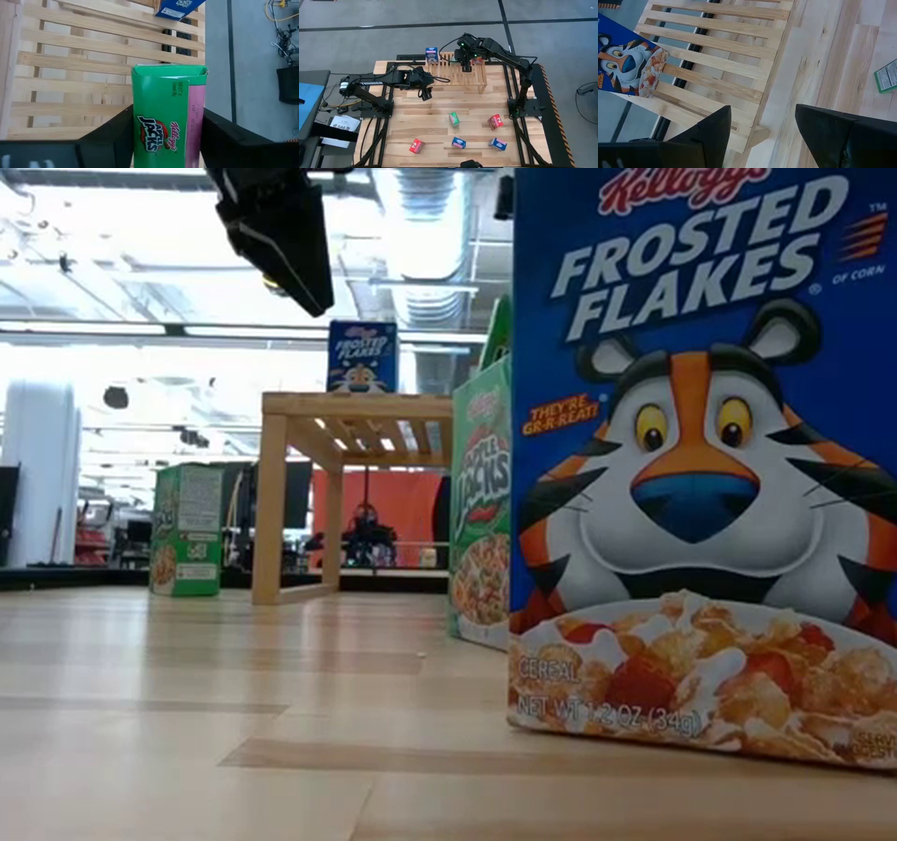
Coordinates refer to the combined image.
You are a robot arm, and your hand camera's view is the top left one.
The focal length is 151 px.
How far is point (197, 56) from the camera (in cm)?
25.0
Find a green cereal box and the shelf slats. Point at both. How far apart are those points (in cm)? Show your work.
Green cereal box: pixel (166, 122), depth ≈ 7.8 cm
Shelf slats: pixel (70, 63), depth ≈ 17.7 cm
Gap in the image plane ≈ 11.3 cm
Depth gap = 17.7 - 7.8 = 9.9 cm
Straight-line distance = sqrt(gap in the image plane^2 + depth gap^2) = sqrt(11.3^2 + 9.9^2) = 15.0 cm
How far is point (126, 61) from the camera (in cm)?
21.2
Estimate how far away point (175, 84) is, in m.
0.074
